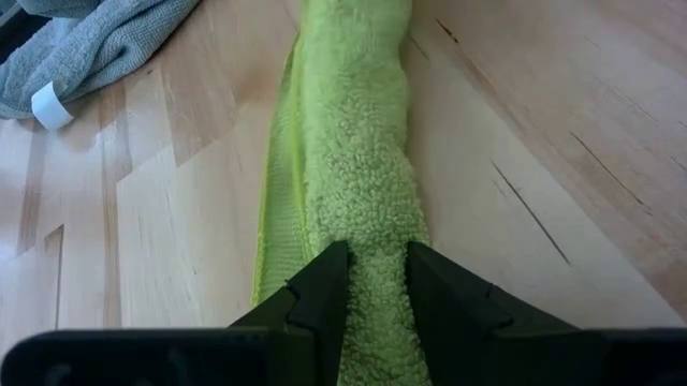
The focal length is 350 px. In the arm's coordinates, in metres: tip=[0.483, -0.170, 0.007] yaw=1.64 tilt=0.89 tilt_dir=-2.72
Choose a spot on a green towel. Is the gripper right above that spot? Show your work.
Green towel: pixel (339, 196)
Spot straight below the gripper: (378, 256)
Offset right in the picture ≈ -0.005 m
Offset up in the picture ≈ 0.013 m
Picture right, in the arm's axes = (cos(yaw), sin(yaw)) = (cos(1.64), sin(1.64)) = (-0.069, 0.998)
Picture up, in the arm's axes = (-sin(yaw), cos(yaw)) = (-0.998, -0.069)
Move = offset right × picture right + offset up × picture up = -0.005 × (-0.069, 0.998) + 0.013 × (-0.998, -0.069) = (-0.013, -0.006) m
Goal = tip + move = (0.483, -0.170) + (-0.013, -0.006) = (0.470, -0.176) m
Length of the move = √((-0.013)² + (-0.006)²) = 0.014 m
Lined up (within 0.02 m)? 0.014 < 0.02, so yes
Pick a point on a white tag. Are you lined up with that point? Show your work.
White tag: pixel (50, 113)
Spot straight below the gripper: (378, 256)
Offset right in the picture ≈ -0.182 m
Offset up in the picture ≈ 0.098 m
Picture right, in the arm's axes = (cos(yaw), sin(yaw)) = (cos(1.64), sin(1.64)) = (-0.069, 0.998)
Picture up, in the arm's axes = (-sin(yaw), cos(yaw)) = (-0.998, -0.069)
Move = offset right × picture right + offset up × picture up = -0.182 × (-0.069, 0.998) + 0.098 × (-0.998, -0.069) = (-0.085, -0.188) m
Goal = tip + move = (0.483, -0.170) + (-0.085, -0.188) = (0.398, -0.358) m
Length of the move = √((-0.085)² + (-0.188)²) = 0.206 m
Lined up (within 0.02 m)? 0.206 ≥ 0.02, so no
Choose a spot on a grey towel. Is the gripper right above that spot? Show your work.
Grey towel: pixel (101, 38)
Spot straight below the gripper: (378, 256)
Offset right in the picture ≈ -0.141 m
Offset up in the picture ≈ 0.130 m
Picture right, in the arm's axes = (cos(yaw), sin(yaw)) = (cos(1.64), sin(1.64)) = (-0.069, 0.998)
Picture up, in the arm's axes = (-sin(yaw), cos(yaw)) = (-0.998, -0.069)
Move = offset right × picture right + offset up × picture up = -0.141 × (-0.069, 0.998) + 0.130 × (-0.998, -0.069) = (-0.120, -0.150) m
Goal = tip + move = (0.483, -0.170) + (-0.120, -0.150) = (0.363, -0.320) m
Length of the move = √((-0.120)² + (-0.150)²) = 0.192 m
Lined up (within 0.02 m)? 0.192 ≥ 0.02, so no
